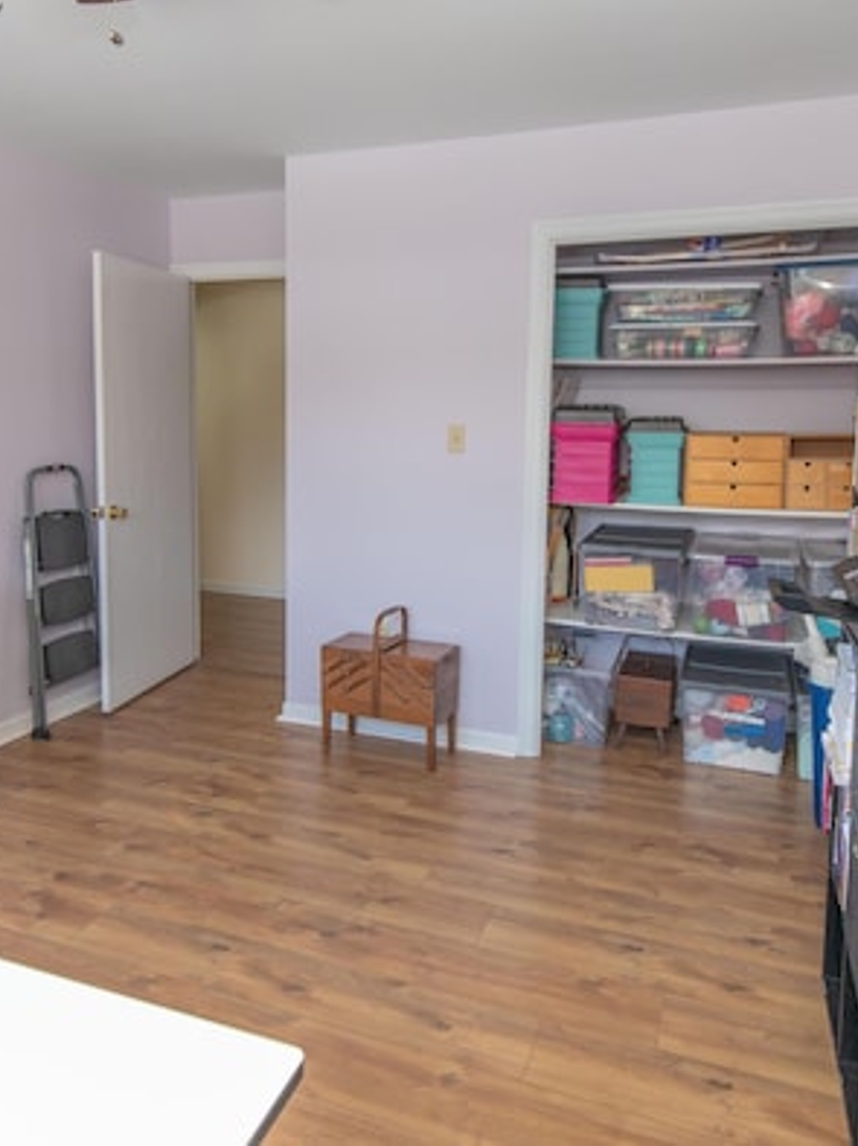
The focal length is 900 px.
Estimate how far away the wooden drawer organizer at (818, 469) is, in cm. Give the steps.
Opposite edges: (818, 435), (818, 511)
Actual span ≈ 27.5 cm
Apparent span = 511 - 435 = 76 px
Depth = focal length × actual span / apparent span = 900 × 27.5 / 76 = 325.7 cm
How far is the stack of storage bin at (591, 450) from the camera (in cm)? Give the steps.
Opposite edges: (586, 405), (586, 504)
Actual span ≈ 37.9 cm
Apparent span = 504 - 405 = 99 px
Depth = focal length × actual span / apparent span = 900 × 37.9 / 99 = 344.5 cm
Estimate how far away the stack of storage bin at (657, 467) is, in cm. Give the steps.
Opposite edges: (653, 416), (653, 506)
Actual span ≈ 34.0 cm
Apparent span = 506 - 416 = 90 px
Depth = focal length × actual span / apparent span = 900 × 34.0 / 90 = 340.0 cm
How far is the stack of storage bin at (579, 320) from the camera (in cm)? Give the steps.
Opposite edges: (580, 280), (578, 360)
Actual span ≈ 31.2 cm
Apparent span = √((580 - 578)² + (360 - 280)²) = 80 px
Depth = focal length × actual span / apparent span = 900 × 31.2 / 80 = 351.0 cm
